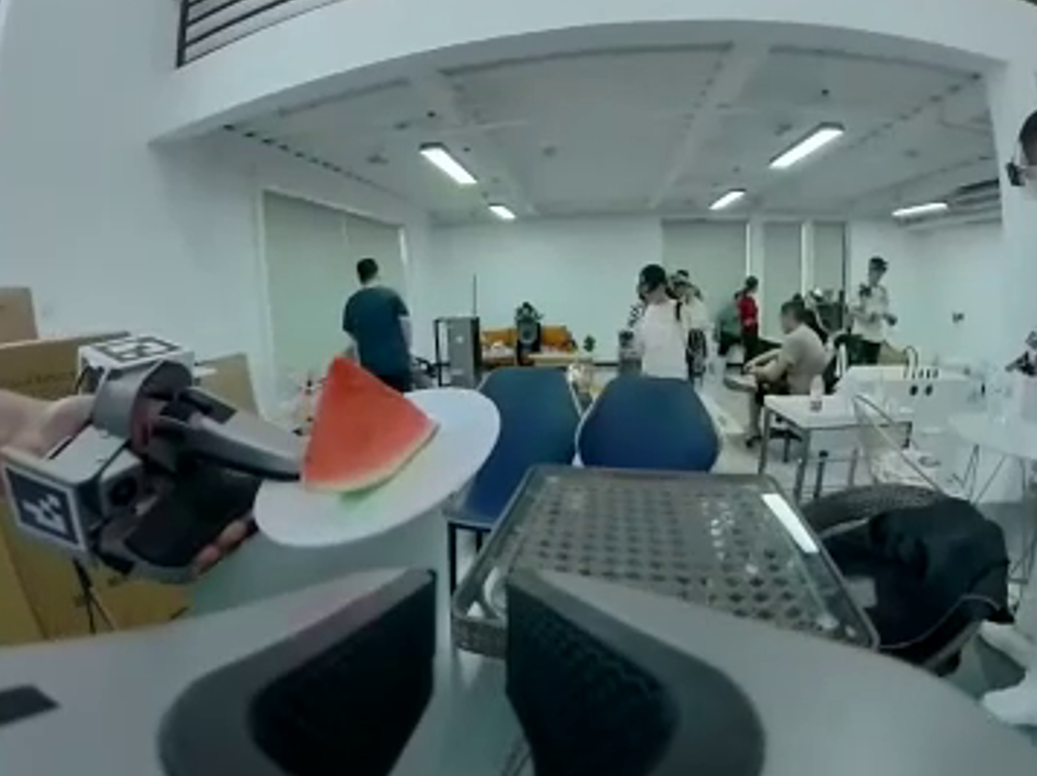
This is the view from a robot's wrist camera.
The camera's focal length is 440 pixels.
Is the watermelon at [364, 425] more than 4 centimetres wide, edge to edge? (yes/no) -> yes
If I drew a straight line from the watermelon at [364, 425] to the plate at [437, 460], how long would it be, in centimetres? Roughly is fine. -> ~4 centimetres
